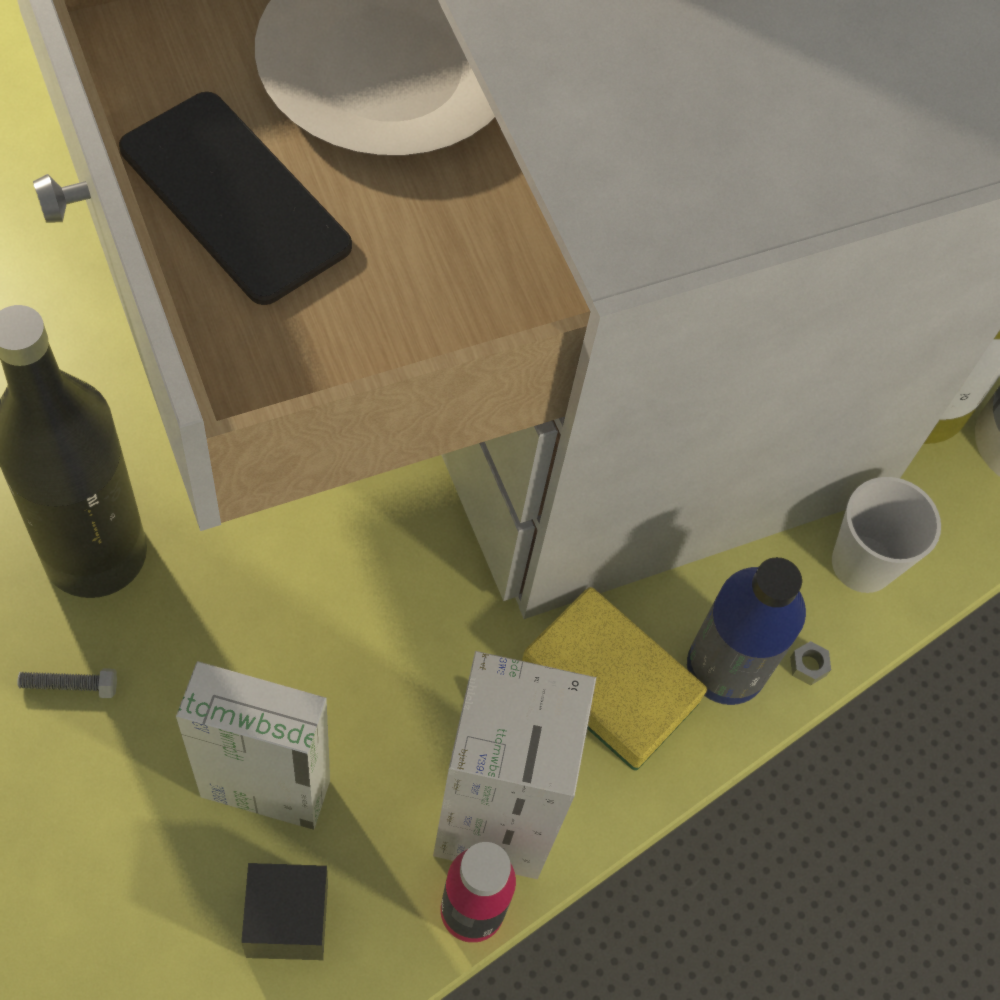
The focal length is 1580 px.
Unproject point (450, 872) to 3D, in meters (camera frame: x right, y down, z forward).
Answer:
(-0.031, 0.232, 0.988)

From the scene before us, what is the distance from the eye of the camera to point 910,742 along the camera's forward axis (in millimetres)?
2142

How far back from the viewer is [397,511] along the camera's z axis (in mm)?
1196

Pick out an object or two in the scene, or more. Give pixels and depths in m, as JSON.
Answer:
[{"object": "cup", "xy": [885, 530], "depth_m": 1.200}, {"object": "plate", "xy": [370, 73], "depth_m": 1.024}]

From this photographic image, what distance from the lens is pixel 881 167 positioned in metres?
0.863

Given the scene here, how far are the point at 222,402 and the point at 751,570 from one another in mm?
374

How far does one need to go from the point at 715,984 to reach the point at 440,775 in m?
1.012

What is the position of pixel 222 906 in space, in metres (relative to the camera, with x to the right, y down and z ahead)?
(-0.185, 0.271, 1.055)

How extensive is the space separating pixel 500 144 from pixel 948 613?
496mm

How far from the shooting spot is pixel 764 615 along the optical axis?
1.033m

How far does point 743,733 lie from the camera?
113.9 centimetres

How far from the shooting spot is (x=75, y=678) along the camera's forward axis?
1.102m

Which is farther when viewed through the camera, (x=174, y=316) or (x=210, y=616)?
(x=210, y=616)

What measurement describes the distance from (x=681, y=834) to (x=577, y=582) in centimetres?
101.0

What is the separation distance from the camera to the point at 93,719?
3.624 feet

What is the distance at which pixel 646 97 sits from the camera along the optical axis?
872 millimetres

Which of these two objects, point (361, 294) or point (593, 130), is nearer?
point (593, 130)
